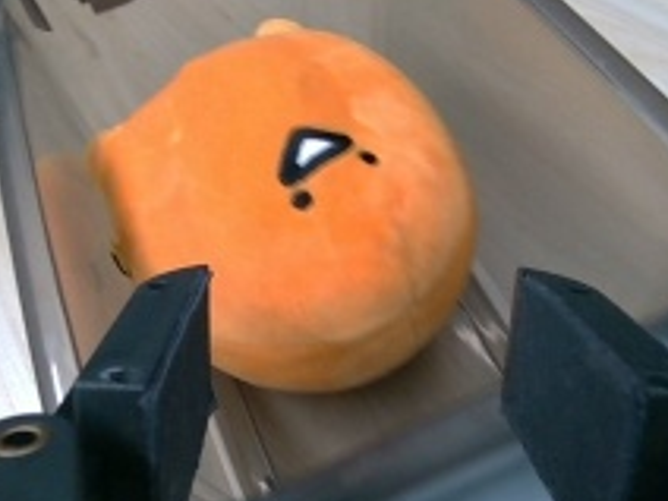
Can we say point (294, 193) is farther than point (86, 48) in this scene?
No

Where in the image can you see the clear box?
(634, 127)

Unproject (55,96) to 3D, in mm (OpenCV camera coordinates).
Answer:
(-105, -58, 253)

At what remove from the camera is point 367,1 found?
30.5cm

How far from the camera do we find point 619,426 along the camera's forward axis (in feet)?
0.248

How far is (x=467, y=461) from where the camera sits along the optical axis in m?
0.147

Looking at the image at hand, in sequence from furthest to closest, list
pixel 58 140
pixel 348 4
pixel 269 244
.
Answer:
pixel 348 4
pixel 58 140
pixel 269 244

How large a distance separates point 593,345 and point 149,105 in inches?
8.35

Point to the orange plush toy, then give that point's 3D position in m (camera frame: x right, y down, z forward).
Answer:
(294, 247), at (-0.012, -0.001, 0.198)

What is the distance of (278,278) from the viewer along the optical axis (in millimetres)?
199

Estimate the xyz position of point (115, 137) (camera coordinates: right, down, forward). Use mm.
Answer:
(-83, -43, 256)

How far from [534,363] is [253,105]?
0.475 feet

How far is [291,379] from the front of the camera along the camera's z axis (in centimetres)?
22.0

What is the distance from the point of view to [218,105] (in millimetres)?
223

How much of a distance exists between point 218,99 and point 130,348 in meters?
0.160

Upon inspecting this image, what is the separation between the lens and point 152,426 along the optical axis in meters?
0.070

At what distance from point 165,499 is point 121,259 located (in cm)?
16.9

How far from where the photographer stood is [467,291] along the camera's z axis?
0.981ft

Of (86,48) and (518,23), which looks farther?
(86,48)
